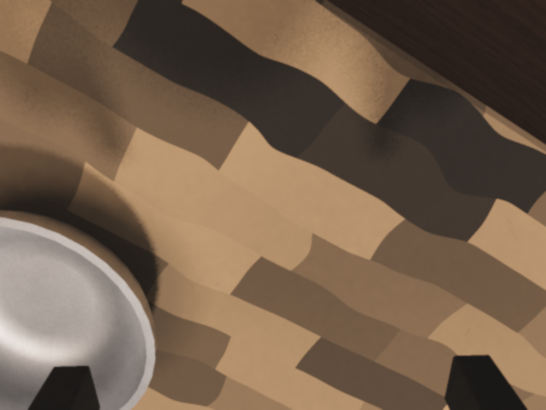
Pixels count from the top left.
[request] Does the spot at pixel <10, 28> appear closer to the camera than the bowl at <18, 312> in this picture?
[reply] yes
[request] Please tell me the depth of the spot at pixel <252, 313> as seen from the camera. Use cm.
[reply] 18.4 centimeters
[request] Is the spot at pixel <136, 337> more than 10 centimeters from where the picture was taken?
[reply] yes
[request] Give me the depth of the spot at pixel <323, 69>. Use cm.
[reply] 14.4 centimeters
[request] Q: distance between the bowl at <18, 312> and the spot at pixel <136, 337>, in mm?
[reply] 51 millimeters
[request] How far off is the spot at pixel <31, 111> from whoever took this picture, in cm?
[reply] 15.0 centimeters
